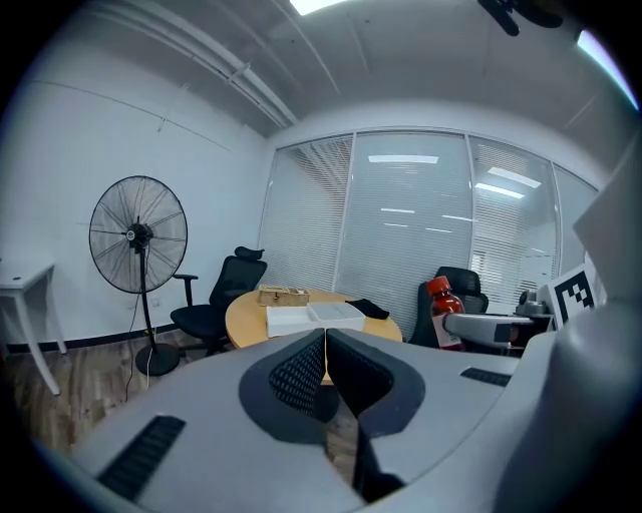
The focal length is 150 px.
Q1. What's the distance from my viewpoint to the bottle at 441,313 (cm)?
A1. Roughly 15 cm.

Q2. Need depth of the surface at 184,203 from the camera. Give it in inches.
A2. Somewhere near 43 in.

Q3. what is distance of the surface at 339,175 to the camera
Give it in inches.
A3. Its depth is about 54 in.

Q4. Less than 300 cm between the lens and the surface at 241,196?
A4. yes

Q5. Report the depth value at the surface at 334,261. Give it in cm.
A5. It's roughly 136 cm from the lens.

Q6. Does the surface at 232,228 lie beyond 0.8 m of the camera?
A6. yes

